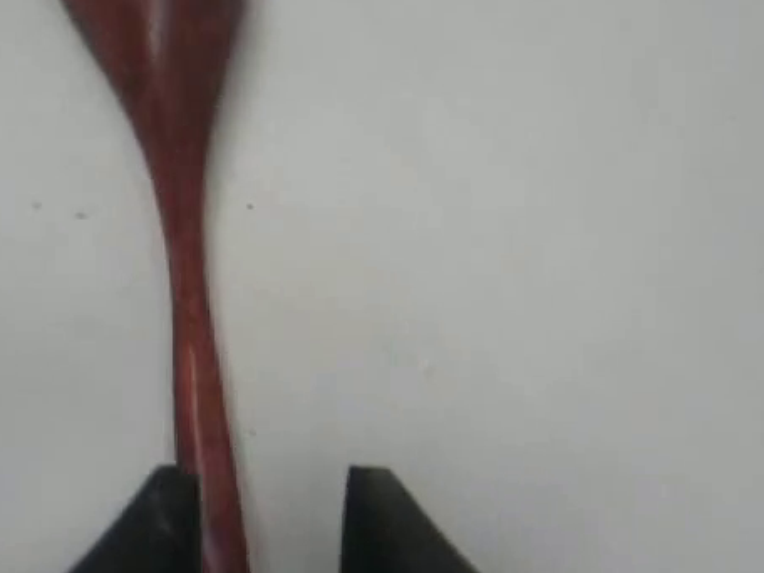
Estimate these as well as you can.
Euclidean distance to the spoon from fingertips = 85 mm.
